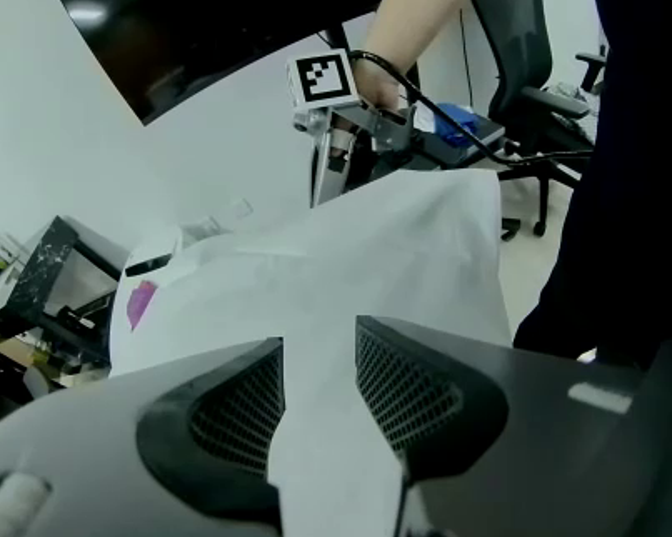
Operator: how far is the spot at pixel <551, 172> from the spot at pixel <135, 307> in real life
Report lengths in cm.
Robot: Straight line: 186.1 cm.
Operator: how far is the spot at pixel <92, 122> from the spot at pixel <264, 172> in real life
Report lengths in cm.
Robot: Straight line: 71.3 cm.
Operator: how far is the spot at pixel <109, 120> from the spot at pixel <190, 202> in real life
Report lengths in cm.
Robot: Straight line: 47.0 cm.
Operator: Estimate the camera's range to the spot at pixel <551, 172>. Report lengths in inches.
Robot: 37.4 in, roughly.
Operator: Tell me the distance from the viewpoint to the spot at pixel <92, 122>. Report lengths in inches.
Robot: Roughly 22.2 in.
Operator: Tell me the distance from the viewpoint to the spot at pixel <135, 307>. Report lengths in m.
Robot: It's 0.789 m away.
